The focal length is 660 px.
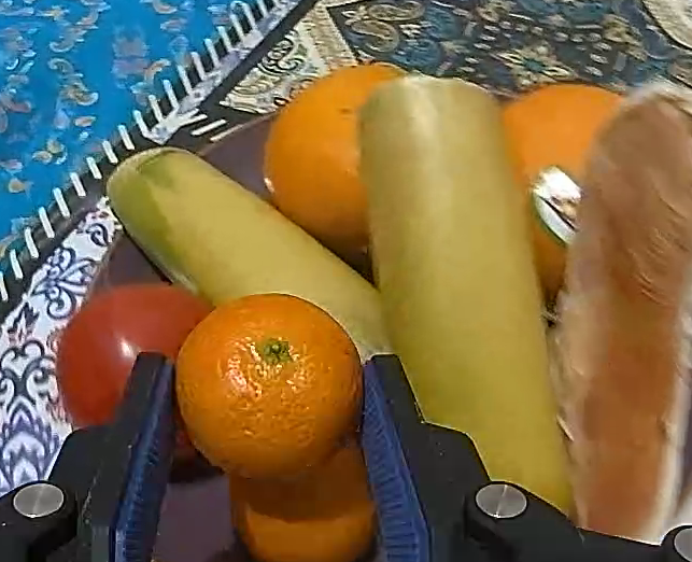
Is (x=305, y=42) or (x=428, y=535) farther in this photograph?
(x=305, y=42)

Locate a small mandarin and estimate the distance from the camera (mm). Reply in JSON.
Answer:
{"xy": [309, 520], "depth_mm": 138}

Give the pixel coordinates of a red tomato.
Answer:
[121,348]

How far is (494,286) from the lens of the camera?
5.38 inches

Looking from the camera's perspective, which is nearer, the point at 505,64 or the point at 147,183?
the point at 147,183

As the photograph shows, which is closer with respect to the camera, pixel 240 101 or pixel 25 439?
pixel 25 439

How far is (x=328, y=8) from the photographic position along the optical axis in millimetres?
315

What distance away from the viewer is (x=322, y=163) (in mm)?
187

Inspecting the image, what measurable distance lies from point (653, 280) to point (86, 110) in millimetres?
260

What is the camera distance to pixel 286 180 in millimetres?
193

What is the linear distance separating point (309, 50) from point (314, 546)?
0.228 metres

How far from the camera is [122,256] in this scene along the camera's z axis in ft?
0.700

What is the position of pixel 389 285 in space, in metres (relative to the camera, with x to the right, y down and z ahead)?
(0.010, 0.001, 0.147)

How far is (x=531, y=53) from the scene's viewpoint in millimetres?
288

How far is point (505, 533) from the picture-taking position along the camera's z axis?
0.075m

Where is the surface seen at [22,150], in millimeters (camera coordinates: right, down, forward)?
(-146, -58, 272)

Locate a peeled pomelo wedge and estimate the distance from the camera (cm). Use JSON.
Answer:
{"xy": [637, 299], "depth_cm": 12.2}

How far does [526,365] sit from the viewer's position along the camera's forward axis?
13.6 cm

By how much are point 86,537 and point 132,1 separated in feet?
1.058

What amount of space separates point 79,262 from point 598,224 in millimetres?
174
